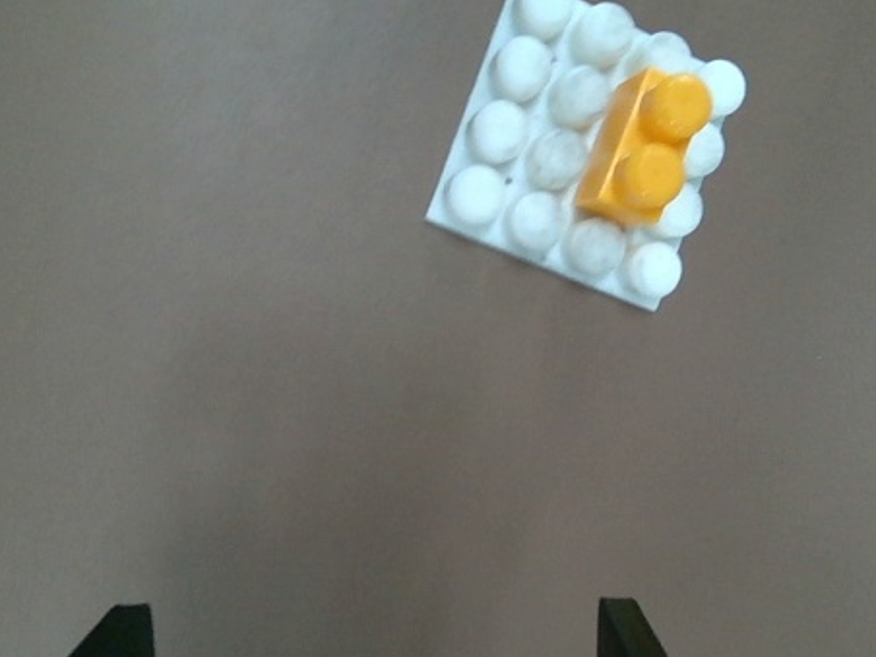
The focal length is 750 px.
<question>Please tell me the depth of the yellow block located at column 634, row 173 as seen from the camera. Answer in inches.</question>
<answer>About 13 inches.</answer>
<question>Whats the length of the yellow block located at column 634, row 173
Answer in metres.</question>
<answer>About 0.07 metres.</answer>
